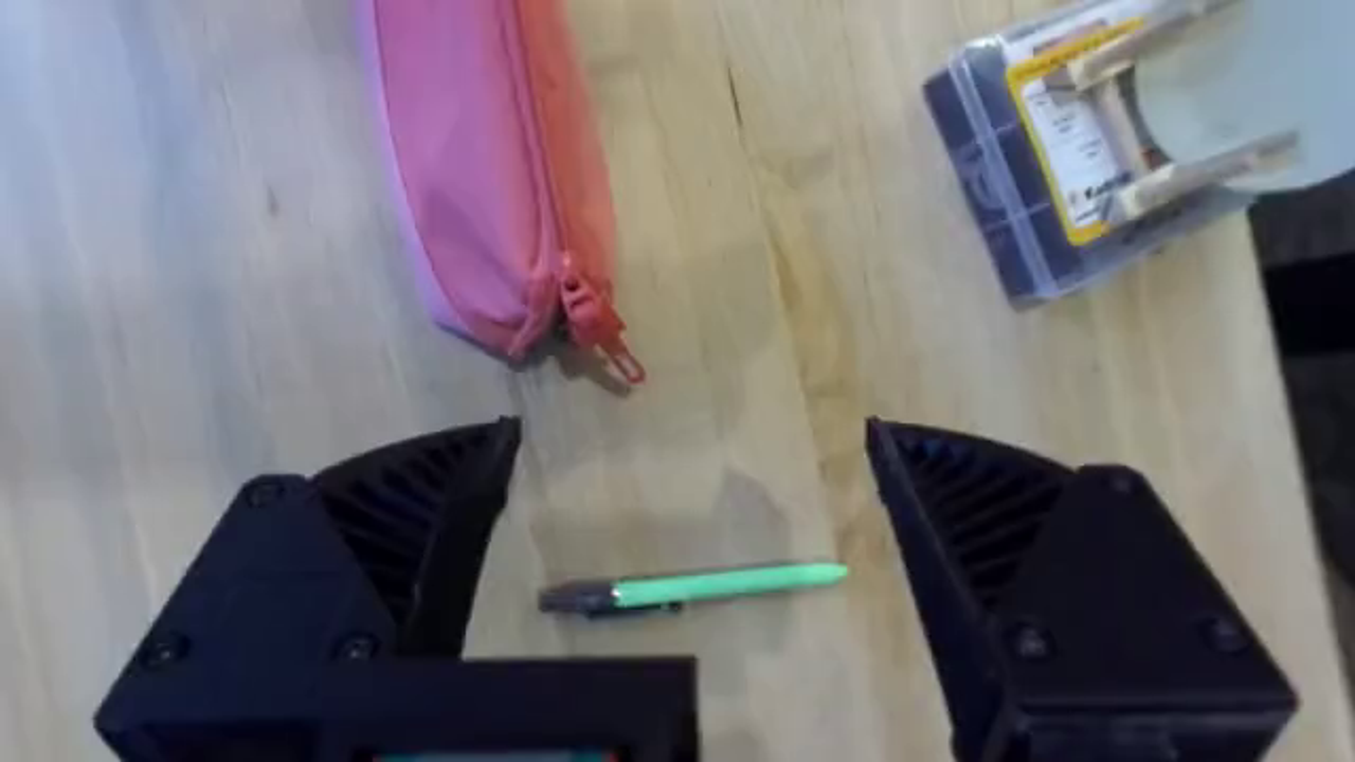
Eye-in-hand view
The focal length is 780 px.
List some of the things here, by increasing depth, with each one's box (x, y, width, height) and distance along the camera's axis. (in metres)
- pink pencil case: [360, 0, 284, 383]; 0.266 m
- green pen: [538, 561, 311, 57]; 0.341 m
- clear plastic box: [923, 0, 330, 307]; 0.383 m

